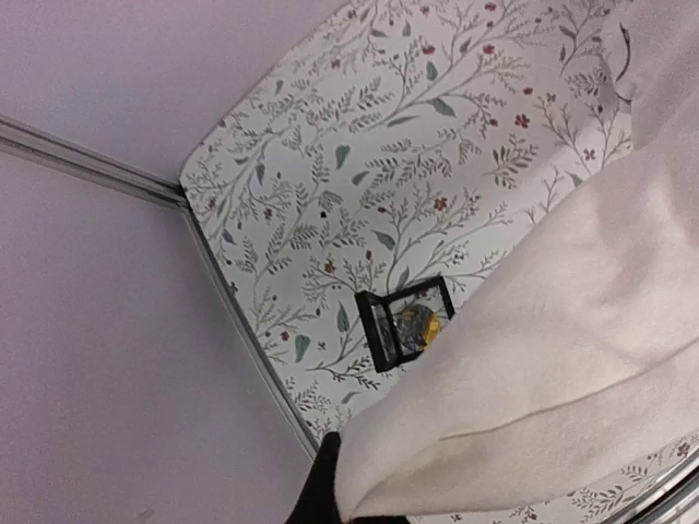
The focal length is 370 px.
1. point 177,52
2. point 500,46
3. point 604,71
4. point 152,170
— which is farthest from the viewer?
point 152,170

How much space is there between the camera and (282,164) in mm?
463

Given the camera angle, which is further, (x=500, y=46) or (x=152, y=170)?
(x=152, y=170)

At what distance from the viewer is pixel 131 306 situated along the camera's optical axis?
36.8 centimetres

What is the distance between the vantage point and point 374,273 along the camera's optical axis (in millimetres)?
388

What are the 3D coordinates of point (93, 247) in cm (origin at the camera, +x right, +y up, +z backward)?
(-29.8, 1.1, -37.0)

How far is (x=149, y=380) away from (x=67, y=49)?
38.6 centimetres

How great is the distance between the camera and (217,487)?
29.4 centimetres

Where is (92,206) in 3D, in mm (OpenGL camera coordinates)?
(-335, 65, -410)

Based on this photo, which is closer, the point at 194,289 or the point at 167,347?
the point at 167,347

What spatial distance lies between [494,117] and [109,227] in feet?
1.579

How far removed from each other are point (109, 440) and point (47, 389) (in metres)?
0.068

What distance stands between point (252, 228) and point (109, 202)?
0.215 metres

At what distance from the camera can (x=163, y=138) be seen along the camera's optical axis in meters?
0.492

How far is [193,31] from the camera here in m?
0.388

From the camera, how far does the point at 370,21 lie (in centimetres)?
44.4

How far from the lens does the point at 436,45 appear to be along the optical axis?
39.7 cm
